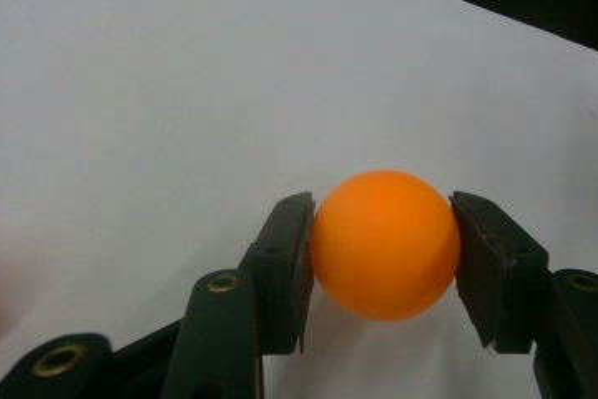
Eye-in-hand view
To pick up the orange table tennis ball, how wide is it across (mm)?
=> My estimate is 33 millimetres.
